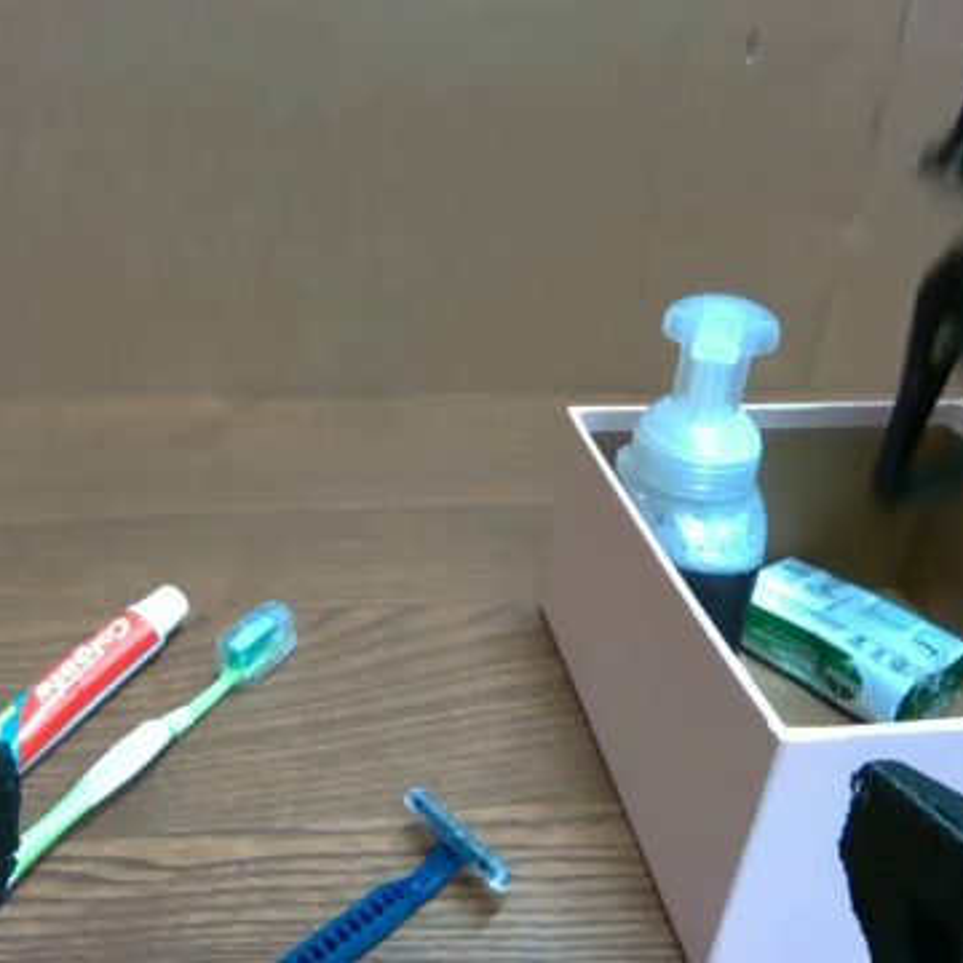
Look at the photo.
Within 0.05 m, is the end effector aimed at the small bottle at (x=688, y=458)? no
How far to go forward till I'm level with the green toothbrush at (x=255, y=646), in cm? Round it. 22
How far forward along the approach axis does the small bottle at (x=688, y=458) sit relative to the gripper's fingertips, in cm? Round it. 18
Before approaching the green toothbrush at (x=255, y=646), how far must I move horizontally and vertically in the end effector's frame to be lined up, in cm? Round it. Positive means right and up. (-7, -14)
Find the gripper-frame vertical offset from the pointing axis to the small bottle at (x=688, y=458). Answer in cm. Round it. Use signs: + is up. -4
